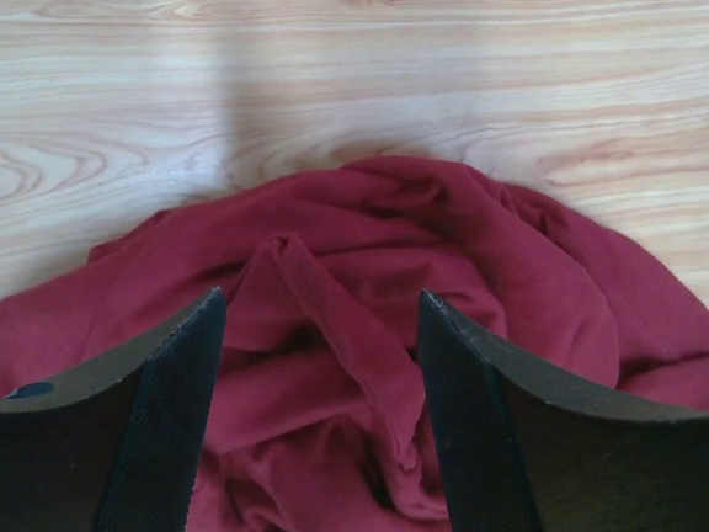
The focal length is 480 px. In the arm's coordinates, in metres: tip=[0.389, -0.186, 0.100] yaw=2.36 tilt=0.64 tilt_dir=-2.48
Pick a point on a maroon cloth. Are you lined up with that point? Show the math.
Maroon cloth: at (321, 257)
Where the gripper would land if lowered straight down: (313, 280)
Offset right in the image ≈ 0.005 m
Offset up in the image ≈ 0.004 m
Image right, in the arm's axes = (cos(yaw), sin(yaw)) = (cos(2.36), sin(2.36)) = (-0.710, 0.704)
Image up, in the arm's axes = (-sin(yaw), cos(yaw)) = (-0.704, -0.710)
Move = offset right * image right + offset up * image up = 0.005 * (-0.710, 0.704) + 0.004 * (-0.704, -0.710) = (-0.006, 0.001) m
New position = tip + move = (0.389, -0.186) + (-0.006, 0.001) = (0.383, -0.185) m
Distance to move = sqrt((-0.006)^2 + 0.001^2) = 0.006 m
Lined up (within 0.02 m)? 0.006 < 0.02, so yes
